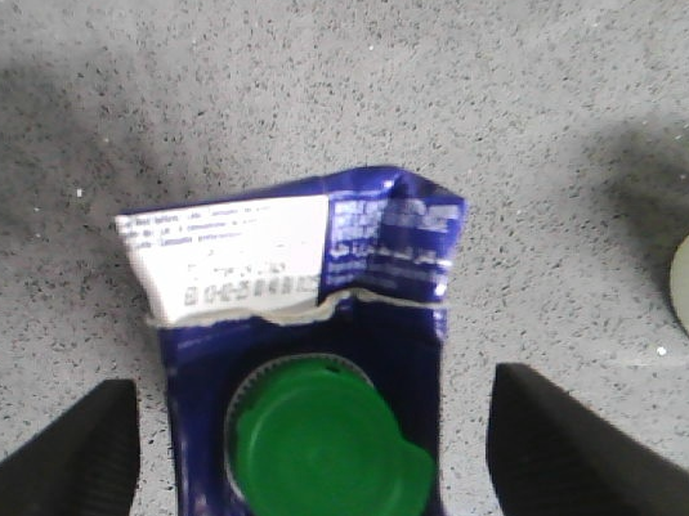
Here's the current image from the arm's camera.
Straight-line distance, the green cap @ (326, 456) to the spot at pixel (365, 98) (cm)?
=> 27
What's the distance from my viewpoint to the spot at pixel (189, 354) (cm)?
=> 12
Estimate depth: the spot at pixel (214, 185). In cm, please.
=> 33
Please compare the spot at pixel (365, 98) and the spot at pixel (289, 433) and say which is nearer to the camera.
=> spot at pixel (289, 433)
